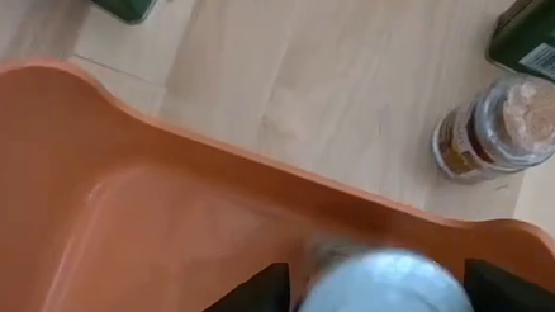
Q: In which direction and by how much should the end effector translate sideways to align with the orange tray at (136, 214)? Answer in cm. Positive means right.
A: -10.1
Q: How deep is the orange tray relative to the fingertips, in the gripper's pointing direction? Answer in cm.
A: 7.8
